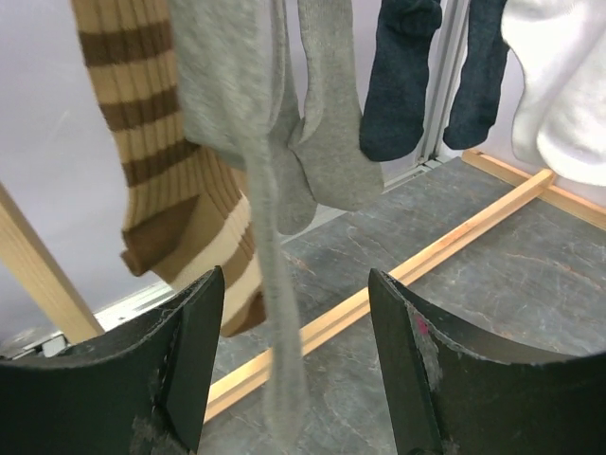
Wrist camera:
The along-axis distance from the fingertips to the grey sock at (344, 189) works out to 7.0 inches.
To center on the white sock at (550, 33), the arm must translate right.
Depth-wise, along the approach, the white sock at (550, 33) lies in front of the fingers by 7.2 inches.
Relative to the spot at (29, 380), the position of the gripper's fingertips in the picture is higher.
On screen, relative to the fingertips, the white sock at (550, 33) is higher.
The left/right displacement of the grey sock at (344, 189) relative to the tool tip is 1.8 inches right.
